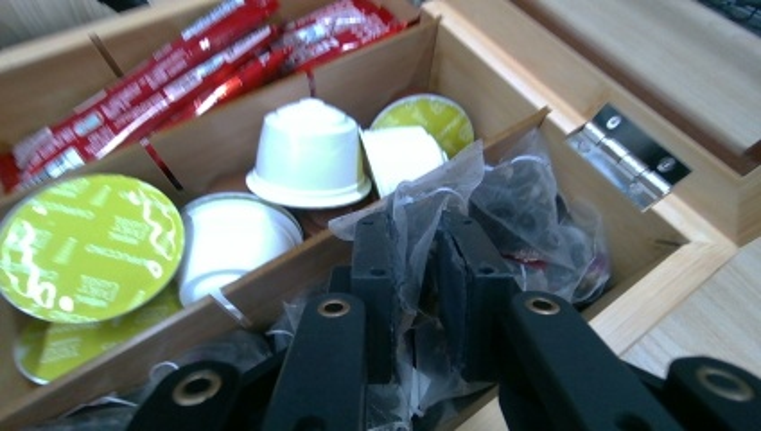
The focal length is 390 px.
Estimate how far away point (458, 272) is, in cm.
8.0
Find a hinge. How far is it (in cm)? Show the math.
Location: (643, 169)
Edge pixels: (590, 122), (669, 192)
Apparent size = sqrt((669 - 590)^2 + (192 - 122)^2) = 106 px
Actual size ≈ 3.8 cm
Distance = focal length * actual size / apparent size = 390 * 3.8 / 106 = 14.0 cm
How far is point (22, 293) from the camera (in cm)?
11.7
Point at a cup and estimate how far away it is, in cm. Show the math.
Location: (307, 173)
Edge pixels: (308, 99), (308, 207)
Apparent size = 207 - 99 = 108 px
Actual size ≈ 4.3 cm
Distance = focal length * actual size / apparent size = 390 * 4.3 / 108 = 15.5 cm
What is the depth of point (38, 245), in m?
0.12
